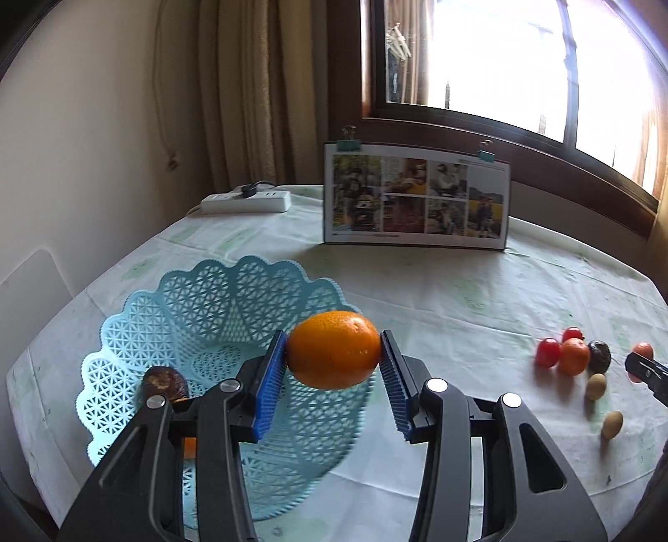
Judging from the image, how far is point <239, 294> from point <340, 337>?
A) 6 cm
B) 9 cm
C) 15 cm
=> C
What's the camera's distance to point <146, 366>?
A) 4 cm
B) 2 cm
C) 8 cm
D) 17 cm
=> D
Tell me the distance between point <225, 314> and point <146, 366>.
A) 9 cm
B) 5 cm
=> A
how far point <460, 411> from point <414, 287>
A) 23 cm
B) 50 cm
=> A
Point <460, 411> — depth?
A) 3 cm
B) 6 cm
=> B
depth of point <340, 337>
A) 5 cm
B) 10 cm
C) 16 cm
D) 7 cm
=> B
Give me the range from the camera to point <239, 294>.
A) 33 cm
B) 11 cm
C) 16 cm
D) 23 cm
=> D
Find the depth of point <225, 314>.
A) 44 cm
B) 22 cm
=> B
